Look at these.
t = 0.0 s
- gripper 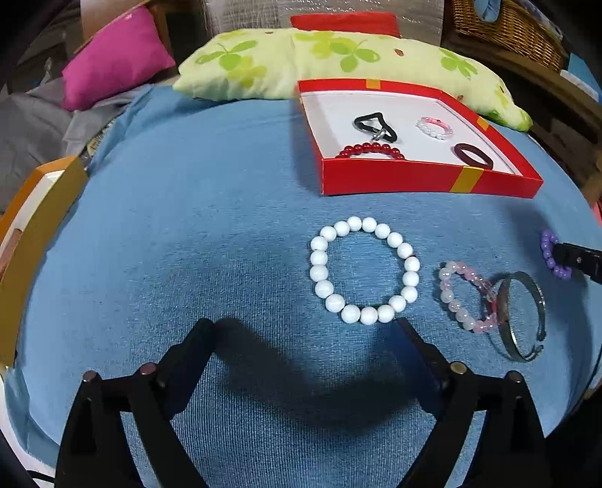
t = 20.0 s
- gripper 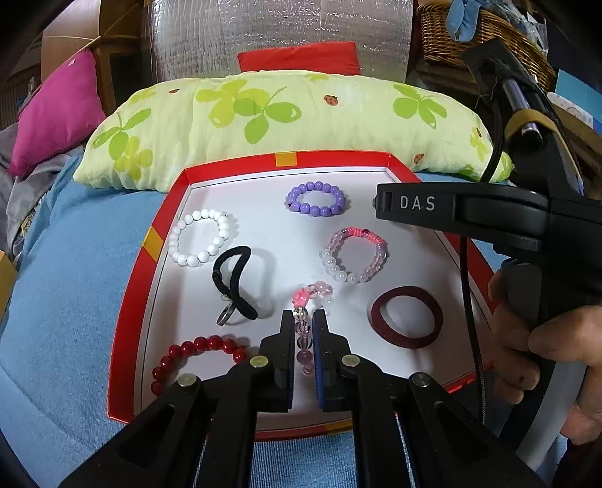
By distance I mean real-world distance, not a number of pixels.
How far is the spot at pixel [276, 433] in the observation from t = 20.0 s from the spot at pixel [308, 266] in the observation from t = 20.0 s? 11.8 cm.
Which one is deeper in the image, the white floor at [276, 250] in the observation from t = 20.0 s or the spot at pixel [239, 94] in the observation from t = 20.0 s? The spot at pixel [239, 94] in the observation from t = 20.0 s.
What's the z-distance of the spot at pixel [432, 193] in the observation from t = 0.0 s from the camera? 16.3 cm.
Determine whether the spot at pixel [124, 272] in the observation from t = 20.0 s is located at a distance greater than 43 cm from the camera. No.
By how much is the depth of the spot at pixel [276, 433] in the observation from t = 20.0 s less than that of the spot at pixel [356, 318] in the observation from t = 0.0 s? 3.3 cm.
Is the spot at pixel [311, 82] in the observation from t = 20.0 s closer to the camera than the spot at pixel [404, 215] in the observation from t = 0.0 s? No.
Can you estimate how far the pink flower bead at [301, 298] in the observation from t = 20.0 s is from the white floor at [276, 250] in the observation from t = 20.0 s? 5.1 cm.
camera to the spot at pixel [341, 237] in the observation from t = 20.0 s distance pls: 18.8 cm.
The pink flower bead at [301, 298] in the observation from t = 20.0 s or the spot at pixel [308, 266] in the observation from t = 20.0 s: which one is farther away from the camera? The spot at pixel [308, 266] in the observation from t = 20.0 s.
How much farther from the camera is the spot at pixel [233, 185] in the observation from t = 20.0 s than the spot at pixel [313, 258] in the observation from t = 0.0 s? 12.1 cm.
